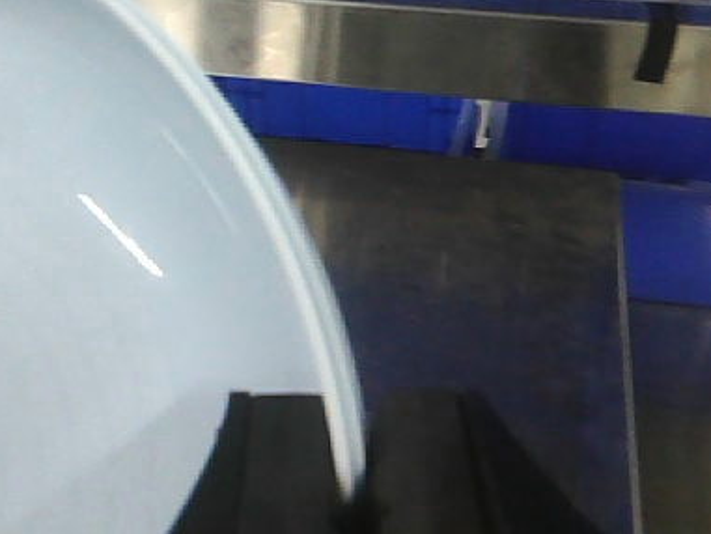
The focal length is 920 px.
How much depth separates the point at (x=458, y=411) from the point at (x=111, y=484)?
4 centimeters
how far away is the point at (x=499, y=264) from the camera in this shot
52 centimeters
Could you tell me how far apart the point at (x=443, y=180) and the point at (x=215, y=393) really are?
47 centimeters
